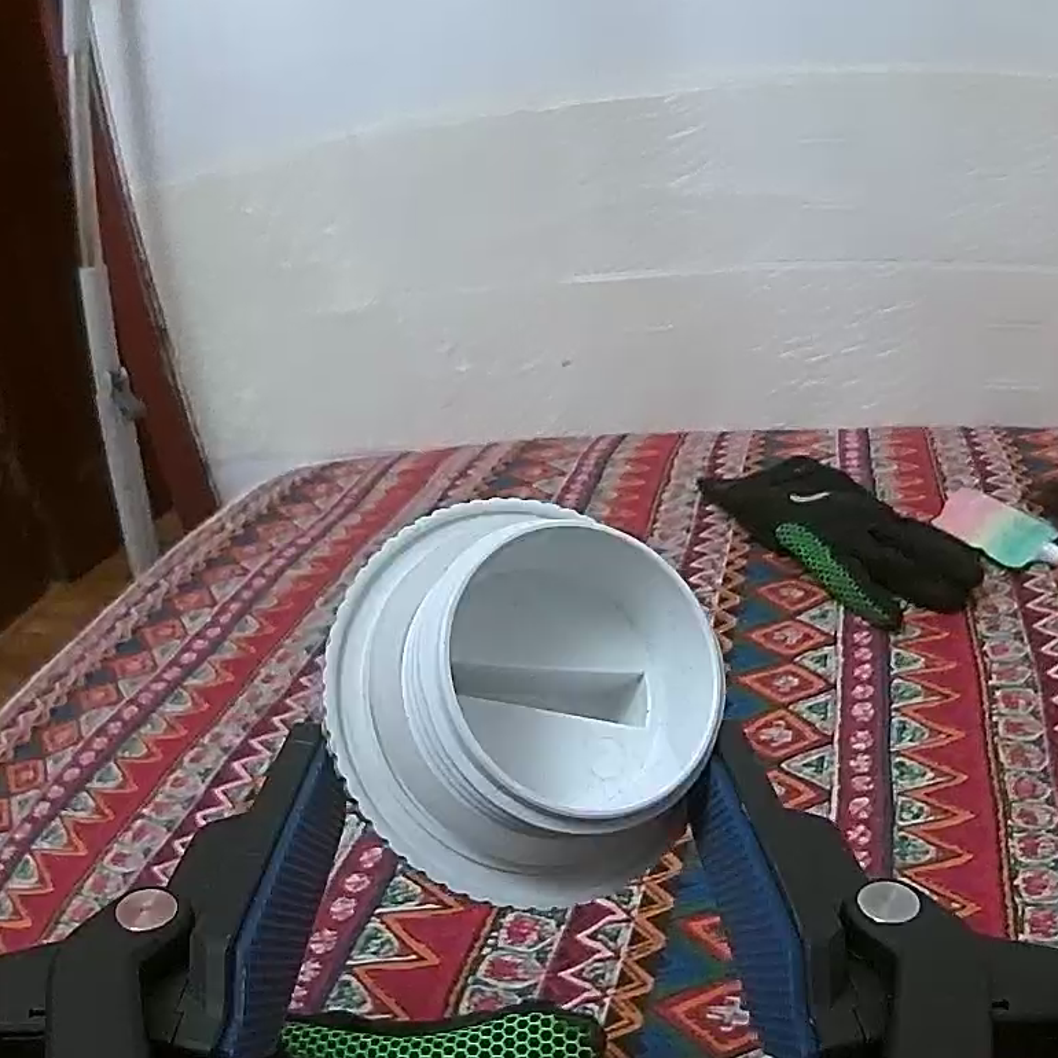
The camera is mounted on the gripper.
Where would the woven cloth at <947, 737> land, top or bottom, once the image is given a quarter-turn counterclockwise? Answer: Top
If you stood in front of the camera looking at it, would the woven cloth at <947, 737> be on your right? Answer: No
